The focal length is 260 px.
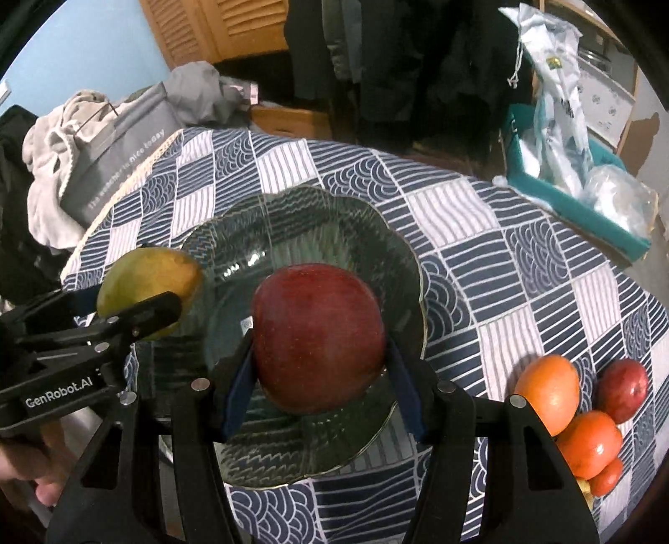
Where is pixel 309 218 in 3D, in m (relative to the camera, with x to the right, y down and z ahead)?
(-0.014, -0.053, 0.259)

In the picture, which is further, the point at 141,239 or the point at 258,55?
the point at 258,55

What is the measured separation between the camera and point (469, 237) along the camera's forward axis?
0.666ft

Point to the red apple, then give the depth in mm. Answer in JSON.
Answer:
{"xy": [320, 339], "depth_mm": 87}

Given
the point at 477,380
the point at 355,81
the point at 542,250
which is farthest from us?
the point at 355,81

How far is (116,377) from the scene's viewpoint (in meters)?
0.069

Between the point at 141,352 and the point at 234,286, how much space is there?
0.128 meters

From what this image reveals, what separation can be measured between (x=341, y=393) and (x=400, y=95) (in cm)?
47.8

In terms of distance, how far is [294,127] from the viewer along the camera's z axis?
725 mm

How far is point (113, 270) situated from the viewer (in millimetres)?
124

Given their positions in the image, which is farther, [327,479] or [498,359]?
[498,359]

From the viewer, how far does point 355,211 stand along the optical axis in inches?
8.41

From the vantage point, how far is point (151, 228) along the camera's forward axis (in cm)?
32.5

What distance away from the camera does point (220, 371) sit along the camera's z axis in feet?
0.265

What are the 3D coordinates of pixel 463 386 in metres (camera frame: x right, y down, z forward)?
(0.100, 0.083, 0.151)

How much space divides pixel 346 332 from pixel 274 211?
217 mm

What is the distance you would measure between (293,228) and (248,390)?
0.644 ft

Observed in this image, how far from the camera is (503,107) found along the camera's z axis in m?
0.324
